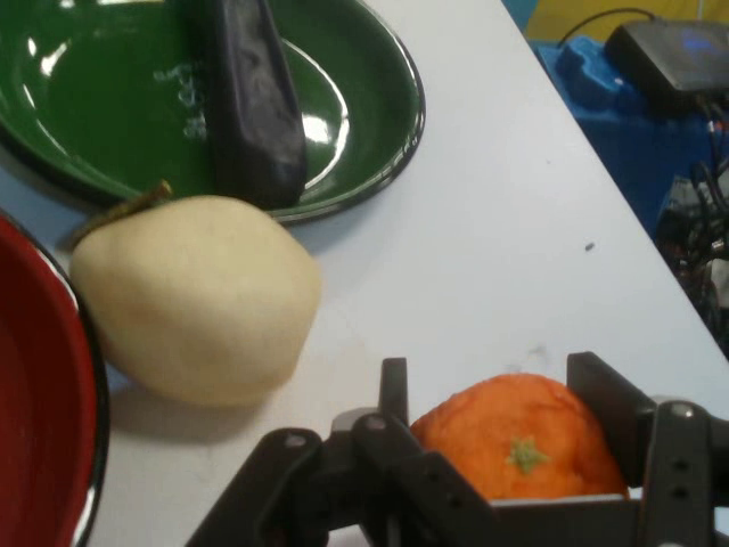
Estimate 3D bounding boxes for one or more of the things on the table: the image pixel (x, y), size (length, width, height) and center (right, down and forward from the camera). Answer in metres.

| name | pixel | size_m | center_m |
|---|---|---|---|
| pale yellow pear | [205, 300] | [0.086, 0.063, 0.058] | [-0.065, 0.014, 0.261] |

